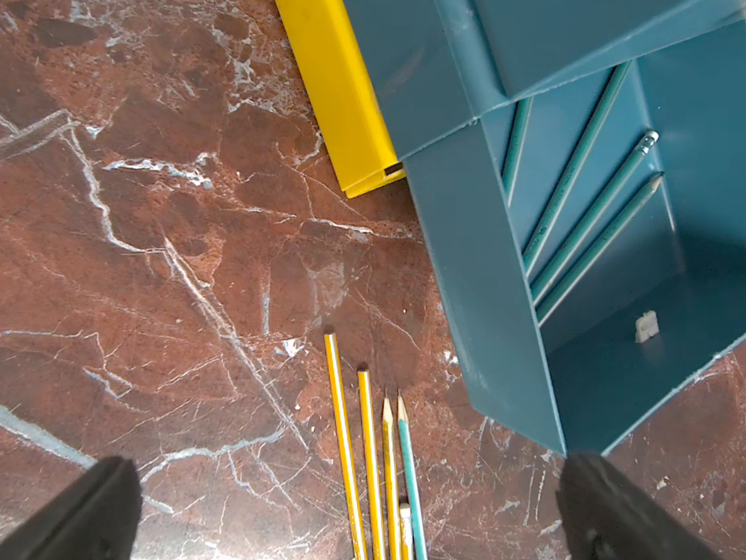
> Quick sanity check: is the yellow drawer @ column 315, row 42 closer than 100 millimeters to the end effector tips?
no
